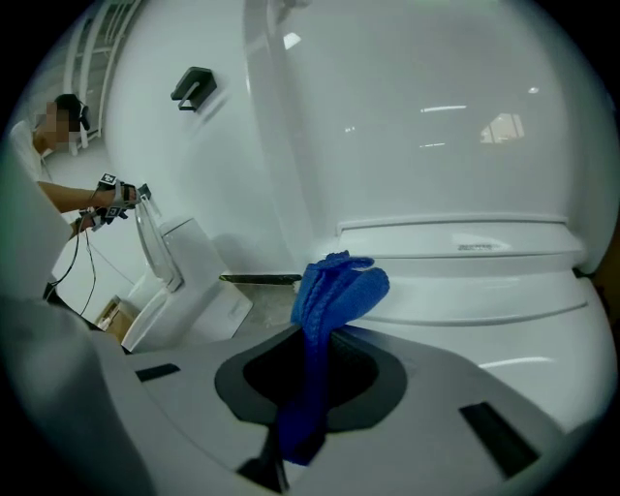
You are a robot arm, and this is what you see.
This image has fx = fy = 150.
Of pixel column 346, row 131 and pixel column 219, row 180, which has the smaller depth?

pixel column 346, row 131

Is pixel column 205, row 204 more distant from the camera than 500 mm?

yes

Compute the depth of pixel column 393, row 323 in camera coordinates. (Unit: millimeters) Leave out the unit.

107

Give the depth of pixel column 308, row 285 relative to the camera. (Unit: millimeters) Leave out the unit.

102

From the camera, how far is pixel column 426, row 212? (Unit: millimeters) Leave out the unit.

124

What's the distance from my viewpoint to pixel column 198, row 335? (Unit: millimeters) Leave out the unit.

568

